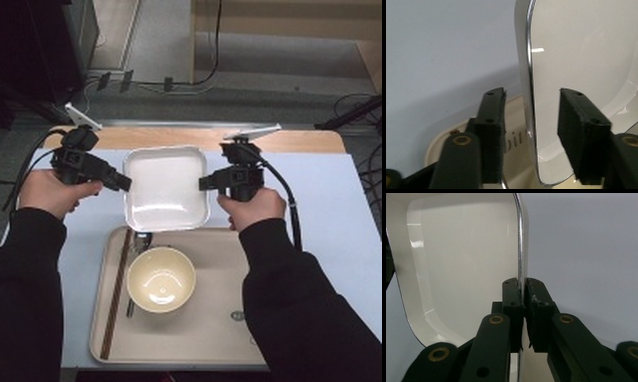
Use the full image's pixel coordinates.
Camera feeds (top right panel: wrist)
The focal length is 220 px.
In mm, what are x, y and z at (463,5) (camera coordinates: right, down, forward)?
(-55, -101, 251)

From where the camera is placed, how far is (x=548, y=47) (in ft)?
0.470

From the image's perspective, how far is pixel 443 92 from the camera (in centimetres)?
22.9

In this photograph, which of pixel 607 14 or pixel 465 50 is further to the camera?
pixel 465 50

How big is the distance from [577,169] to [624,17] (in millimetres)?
137

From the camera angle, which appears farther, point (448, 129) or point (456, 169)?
point (448, 129)

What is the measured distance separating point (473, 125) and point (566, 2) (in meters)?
0.101

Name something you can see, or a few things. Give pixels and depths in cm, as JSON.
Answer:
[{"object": "dish", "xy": [589, 43], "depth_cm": 16.3}]

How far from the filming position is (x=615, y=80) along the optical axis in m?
0.199

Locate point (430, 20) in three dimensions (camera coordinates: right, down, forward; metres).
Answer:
(-0.086, -0.077, 0.231)

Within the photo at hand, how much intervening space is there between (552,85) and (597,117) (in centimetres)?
7.6

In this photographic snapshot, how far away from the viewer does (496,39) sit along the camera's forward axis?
26.8cm

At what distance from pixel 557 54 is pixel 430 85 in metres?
0.137

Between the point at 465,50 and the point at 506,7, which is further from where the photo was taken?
the point at 506,7

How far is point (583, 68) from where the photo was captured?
0.169 metres

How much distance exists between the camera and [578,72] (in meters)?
0.167

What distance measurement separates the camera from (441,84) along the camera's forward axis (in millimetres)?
228

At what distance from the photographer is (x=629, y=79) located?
20.8 cm
